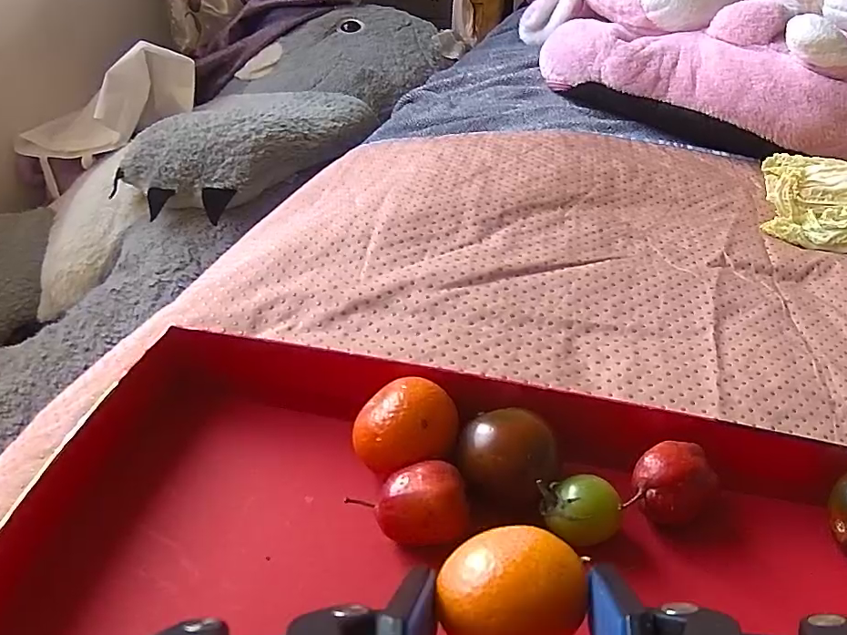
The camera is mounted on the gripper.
If the green tomato @ [580, 507] were picked up and set down at the red tray @ [201, 491], it would have traveled across the image to the left.
To reach the horizontal middle of the picture, the red fruit @ [677, 483] must slide left.
